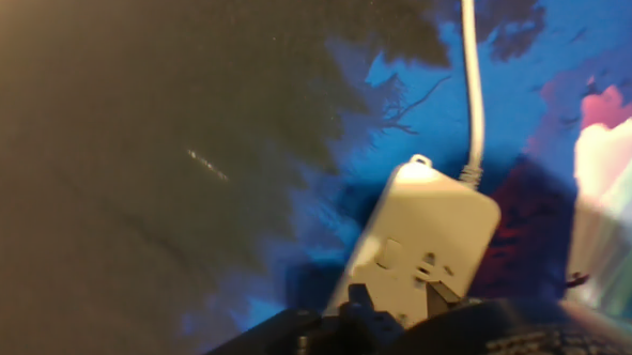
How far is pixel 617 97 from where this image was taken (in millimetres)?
353

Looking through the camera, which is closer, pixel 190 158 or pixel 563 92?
pixel 190 158

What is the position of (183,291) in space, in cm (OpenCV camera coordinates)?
(-8.6, 7.4, 31.5)

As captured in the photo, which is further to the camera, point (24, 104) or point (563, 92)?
point (563, 92)

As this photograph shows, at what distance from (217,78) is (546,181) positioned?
0.240m

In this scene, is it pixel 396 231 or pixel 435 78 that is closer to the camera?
pixel 396 231

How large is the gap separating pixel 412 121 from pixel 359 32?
0.071m

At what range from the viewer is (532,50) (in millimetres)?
347

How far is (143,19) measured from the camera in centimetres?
31.8

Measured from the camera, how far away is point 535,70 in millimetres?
346

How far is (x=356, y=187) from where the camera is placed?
32.9 centimetres

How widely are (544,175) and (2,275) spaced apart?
366 mm

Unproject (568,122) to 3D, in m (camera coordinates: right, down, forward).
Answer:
(0.181, -0.039, 0.348)

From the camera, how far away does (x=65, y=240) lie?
0.308 meters

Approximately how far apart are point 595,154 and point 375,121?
162 millimetres

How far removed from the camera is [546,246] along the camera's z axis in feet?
1.122

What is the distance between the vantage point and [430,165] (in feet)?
1.091

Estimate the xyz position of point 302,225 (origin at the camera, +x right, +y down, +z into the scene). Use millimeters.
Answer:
(-9, 32, 324)

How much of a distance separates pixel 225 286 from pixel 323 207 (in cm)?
8.3

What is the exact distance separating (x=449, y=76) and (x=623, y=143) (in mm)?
138

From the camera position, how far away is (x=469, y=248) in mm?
306
